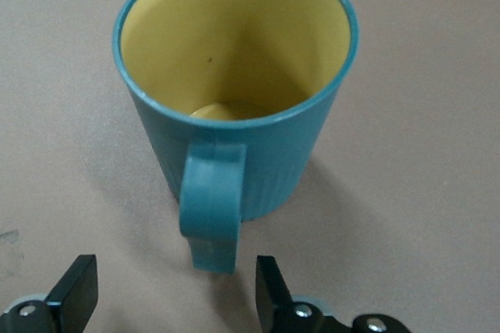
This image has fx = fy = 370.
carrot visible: no
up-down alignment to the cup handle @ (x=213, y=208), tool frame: 0.049 metres up
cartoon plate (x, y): not in view
